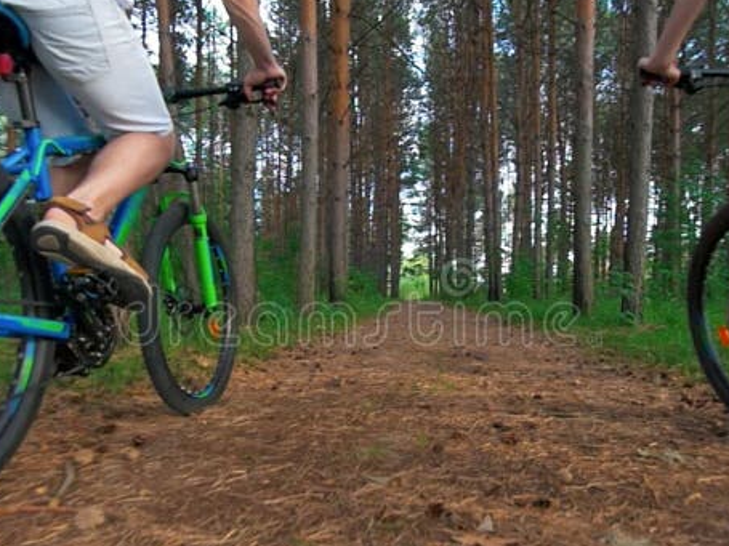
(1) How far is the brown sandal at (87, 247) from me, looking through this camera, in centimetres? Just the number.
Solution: 132.7
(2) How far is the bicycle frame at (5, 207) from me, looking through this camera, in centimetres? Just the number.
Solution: 131.2
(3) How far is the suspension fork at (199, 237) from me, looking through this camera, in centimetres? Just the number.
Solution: 219.6
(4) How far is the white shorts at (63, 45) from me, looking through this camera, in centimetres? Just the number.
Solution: 135.9
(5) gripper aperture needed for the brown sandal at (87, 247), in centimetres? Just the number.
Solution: 9.3
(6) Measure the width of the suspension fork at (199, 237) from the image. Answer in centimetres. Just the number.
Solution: 13.5
